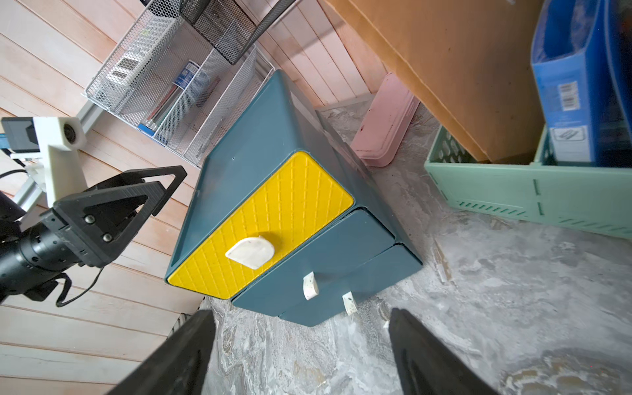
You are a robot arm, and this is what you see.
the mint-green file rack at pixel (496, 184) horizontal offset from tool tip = 17.2 centimetres right
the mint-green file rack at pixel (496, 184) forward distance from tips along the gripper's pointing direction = 12.0 centimetres
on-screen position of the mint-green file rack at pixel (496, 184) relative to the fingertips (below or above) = above
